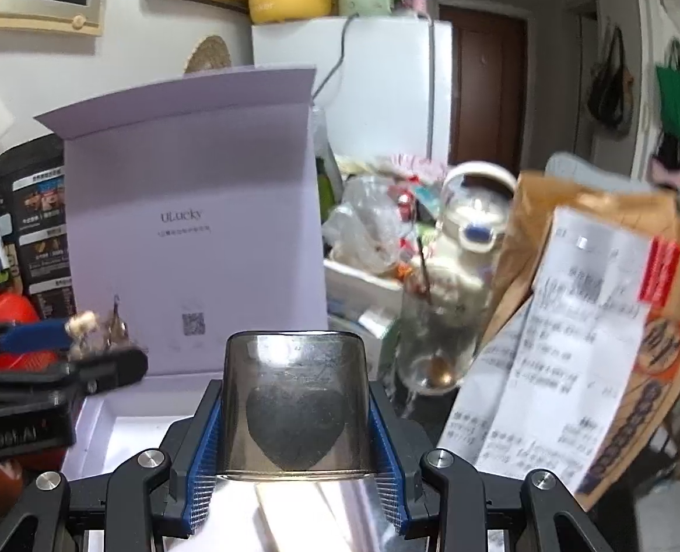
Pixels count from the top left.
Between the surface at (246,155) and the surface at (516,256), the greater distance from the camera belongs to the surface at (246,155).
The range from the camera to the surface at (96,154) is 24.1 centimeters.
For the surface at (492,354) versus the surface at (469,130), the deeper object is the surface at (469,130).
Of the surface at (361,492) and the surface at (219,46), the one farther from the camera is the surface at (219,46).
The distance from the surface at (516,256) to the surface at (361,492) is 17.9 centimeters.
